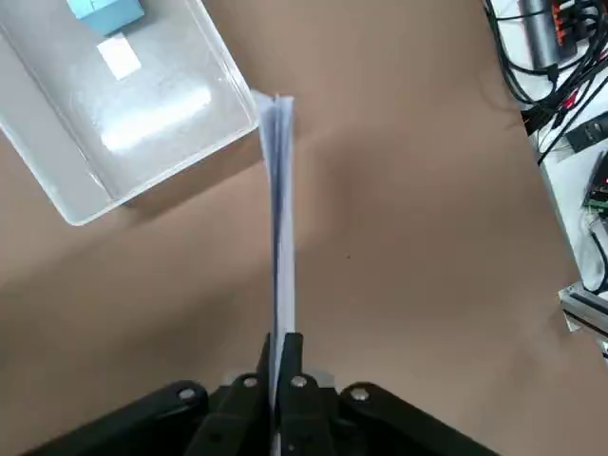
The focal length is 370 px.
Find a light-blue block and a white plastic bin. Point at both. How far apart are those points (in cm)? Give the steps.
Light-blue block: pixel (104, 16), depth ≈ 40.8 cm
White plastic bin: pixel (104, 116), depth ≈ 46.6 cm
Gap across the image ≈ 9.8 cm
Depth gap = 46.6 − 40.8 = 5.8 cm
Distance = √(gap across the image² + depth gap²) = √(9.8² + 5.8²) = 11.4 cm
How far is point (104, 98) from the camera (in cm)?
46.2
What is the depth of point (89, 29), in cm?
44.7
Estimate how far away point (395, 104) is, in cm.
48.8
